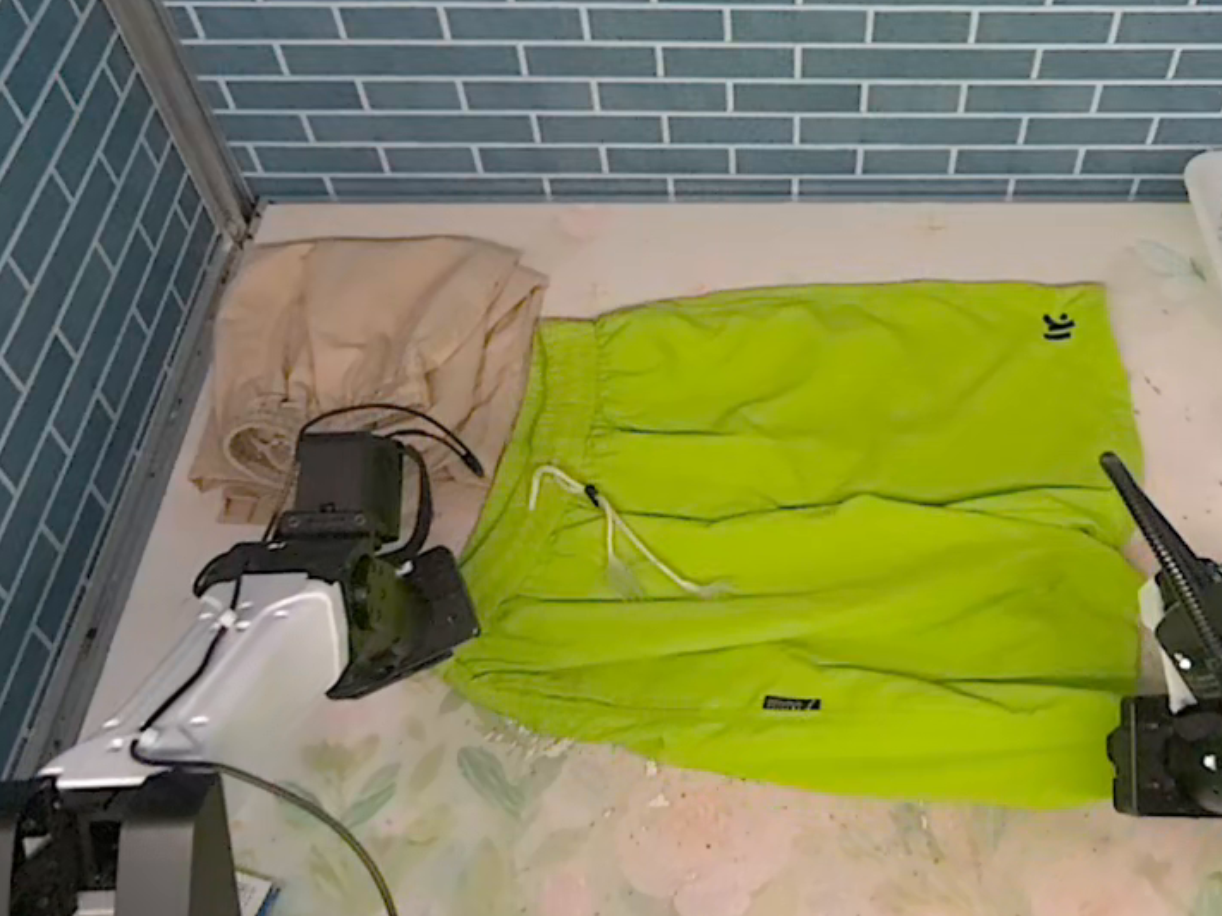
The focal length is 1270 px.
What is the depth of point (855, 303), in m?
1.17
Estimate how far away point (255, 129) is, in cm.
122.9
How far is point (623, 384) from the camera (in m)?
1.08
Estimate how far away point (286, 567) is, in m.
0.65
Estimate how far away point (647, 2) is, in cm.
111.2
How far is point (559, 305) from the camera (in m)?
1.17
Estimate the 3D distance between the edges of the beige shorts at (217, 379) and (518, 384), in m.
0.26
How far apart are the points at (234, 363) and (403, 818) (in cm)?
42.9
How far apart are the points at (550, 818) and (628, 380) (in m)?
0.36
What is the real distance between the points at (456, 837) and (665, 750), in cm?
15.4
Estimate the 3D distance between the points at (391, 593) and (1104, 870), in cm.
50.4
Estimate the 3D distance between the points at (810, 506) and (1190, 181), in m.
0.46
